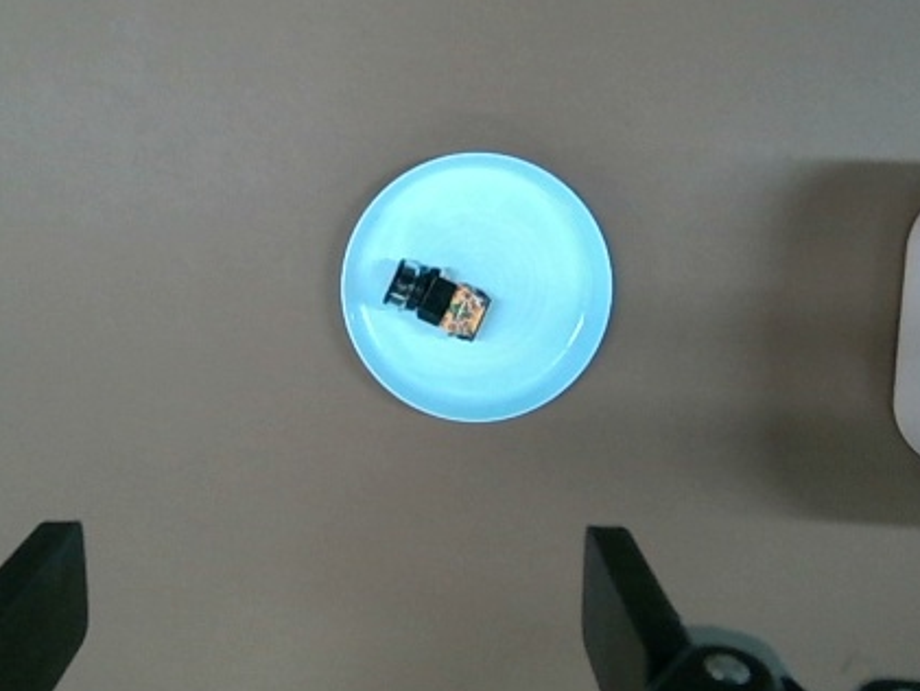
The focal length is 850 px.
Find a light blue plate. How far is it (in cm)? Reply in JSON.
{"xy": [490, 219], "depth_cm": 59.4}
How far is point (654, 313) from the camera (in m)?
0.600
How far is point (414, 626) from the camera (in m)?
0.612
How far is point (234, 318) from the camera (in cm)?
60.4
